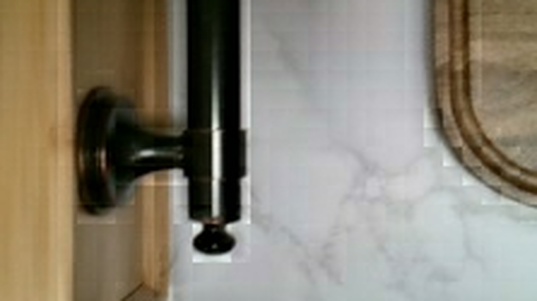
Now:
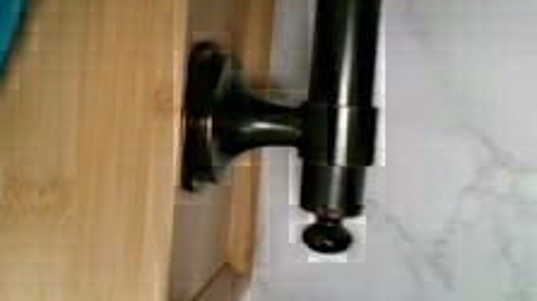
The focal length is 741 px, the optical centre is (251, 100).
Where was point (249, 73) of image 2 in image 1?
[149, 113]
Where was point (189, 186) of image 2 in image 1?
[91, 210]
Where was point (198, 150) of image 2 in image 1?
[95, 178]
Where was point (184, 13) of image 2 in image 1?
[68, 67]
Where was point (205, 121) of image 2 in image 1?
[99, 154]
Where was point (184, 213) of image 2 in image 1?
[87, 232]
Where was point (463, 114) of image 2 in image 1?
[335, 132]
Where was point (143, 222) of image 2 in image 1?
[47, 240]
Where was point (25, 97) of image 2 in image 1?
out of view
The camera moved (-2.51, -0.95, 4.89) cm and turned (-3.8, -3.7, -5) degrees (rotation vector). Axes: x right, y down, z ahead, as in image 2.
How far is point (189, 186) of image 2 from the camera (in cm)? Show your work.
In image 1: (91, 210)
Lens distortion: small
Without the rotation = (91, 210) rotated by (3.8, 3.7, 5) degrees = (135, 147)
Parallax in x = 135 - 189 = -54 px
Pixels from centre = 135 - 251 = -116 px
Depth = (focal length * move right - pixels from centre * move ahead) / parallax = (741 * (-2.51) - (-116) * 4.89) / (-54) = (-1859.91 - (-567.24)) / (-54) = -1292.67 / (-54) = 23.9 cm
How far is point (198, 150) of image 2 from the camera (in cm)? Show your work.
In image 1: (95, 178)
Lens distortion: small
Without the rotation = (95, 178) rotated by (3.8, 3.7, 5) degrees = (141, 116)
Parallax in x = 141 - 198 = -57 px
Pixels from centre = 141 - 251 = -110 px
Depth = (focal length * move right - pixels from centre * move ahead) / parallax = (741 * (-2.51) - (-110) * 4.89) / (-57) = (-1859.91 - (-537.9)) / (-57) = -1322.01 / (-57) = 23.2 cm
